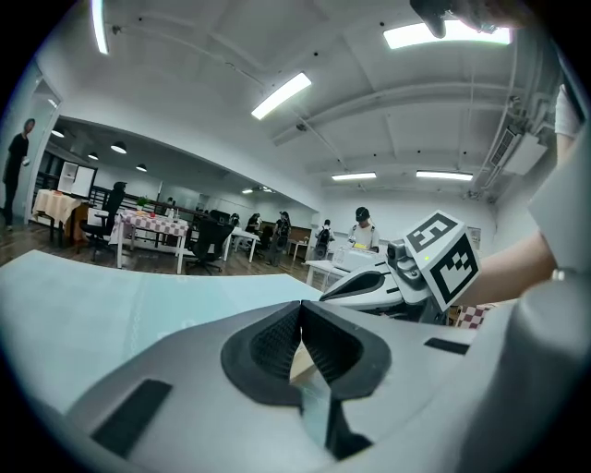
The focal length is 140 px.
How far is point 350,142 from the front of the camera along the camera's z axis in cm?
285.6

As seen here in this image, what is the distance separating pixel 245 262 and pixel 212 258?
1.46 metres

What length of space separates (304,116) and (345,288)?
345.6 centimetres

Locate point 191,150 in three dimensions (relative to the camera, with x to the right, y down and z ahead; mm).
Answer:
(-2132, -1693, 2165)

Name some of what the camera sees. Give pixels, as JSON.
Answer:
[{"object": "case", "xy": [302, 366]}]

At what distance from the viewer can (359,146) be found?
9.405 feet

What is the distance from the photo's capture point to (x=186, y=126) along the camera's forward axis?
1920mm

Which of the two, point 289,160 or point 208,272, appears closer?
point 208,272

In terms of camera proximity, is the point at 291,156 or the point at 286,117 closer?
the point at 286,117

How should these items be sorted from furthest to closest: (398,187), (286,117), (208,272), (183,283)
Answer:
(398,187)
(286,117)
(208,272)
(183,283)

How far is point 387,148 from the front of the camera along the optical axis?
2.58 metres

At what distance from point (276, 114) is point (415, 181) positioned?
3.90 m

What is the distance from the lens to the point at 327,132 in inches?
108.12

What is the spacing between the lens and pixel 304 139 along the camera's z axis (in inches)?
124.54

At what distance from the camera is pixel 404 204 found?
134.45 inches

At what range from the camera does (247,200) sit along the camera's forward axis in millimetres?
5237

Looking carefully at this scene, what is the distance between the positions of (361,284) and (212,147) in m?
3.55

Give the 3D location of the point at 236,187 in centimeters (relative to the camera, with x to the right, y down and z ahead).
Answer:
(-227.8, -173.3, 489.0)
